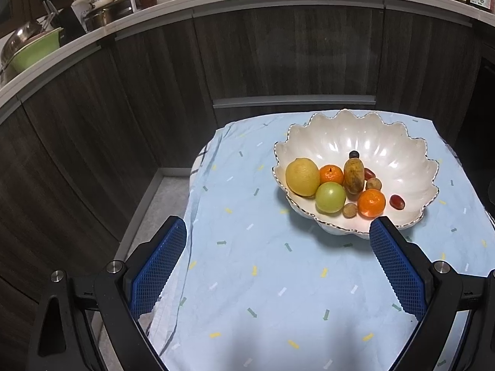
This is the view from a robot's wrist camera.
Which side of the image, right or left, is nearer to the potato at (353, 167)?
Right

Starting from the centre of the picture, which direction leads away from the potato, right or left?
Left

